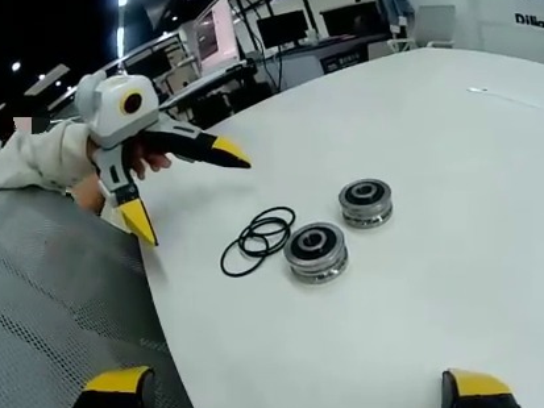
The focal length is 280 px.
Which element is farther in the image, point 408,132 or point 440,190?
point 408,132

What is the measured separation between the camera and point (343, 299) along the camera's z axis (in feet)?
0.522

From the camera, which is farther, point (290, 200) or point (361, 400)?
point (290, 200)

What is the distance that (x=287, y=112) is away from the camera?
0.533 m

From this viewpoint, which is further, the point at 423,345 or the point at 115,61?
the point at 115,61

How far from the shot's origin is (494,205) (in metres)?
0.170

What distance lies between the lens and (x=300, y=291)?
0.579 ft

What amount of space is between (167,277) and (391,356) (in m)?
0.201

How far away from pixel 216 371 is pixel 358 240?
0.439 feet

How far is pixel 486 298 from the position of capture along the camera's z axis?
0.390 feet

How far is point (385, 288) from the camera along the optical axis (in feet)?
0.506

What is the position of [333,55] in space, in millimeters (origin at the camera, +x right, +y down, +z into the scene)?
(454, -1169, 1922)

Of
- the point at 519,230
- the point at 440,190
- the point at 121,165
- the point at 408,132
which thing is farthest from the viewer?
the point at 408,132

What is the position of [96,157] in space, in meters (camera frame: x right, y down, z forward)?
(-0.184, -0.055, 0.251)

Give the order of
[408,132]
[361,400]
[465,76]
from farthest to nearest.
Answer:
[465,76], [408,132], [361,400]

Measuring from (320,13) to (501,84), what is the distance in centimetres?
323.1

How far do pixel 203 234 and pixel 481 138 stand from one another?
32.9 centimetres

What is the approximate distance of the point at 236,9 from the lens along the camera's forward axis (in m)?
4.052

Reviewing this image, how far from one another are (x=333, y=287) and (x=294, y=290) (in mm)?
27

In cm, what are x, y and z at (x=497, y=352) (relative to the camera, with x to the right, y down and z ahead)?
(11.5, 7.1, 9.2)

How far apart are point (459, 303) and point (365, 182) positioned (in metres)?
0.122

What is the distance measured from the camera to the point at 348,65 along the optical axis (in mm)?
2008

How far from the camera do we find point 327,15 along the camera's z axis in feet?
8.983
